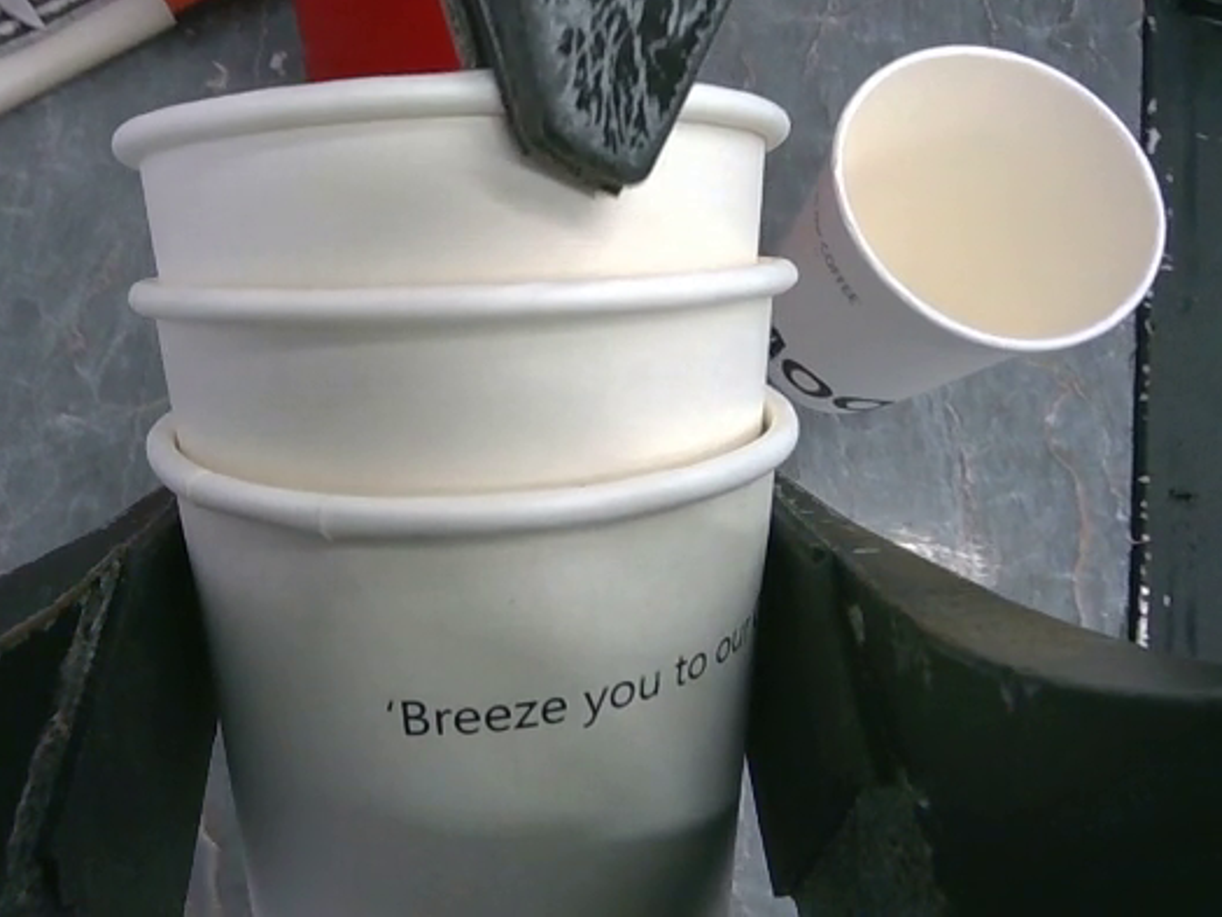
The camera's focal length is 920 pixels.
the paper cup at x=521, y=386 width across	1.8cm.
which farther the outer cup at x=982, y=222 vs the paper cup at x=521, y=386	The outer cup.
straight-line distance the paper cup at x=521, y=386 to the outer cup at x=982, y=222	24.7cm.
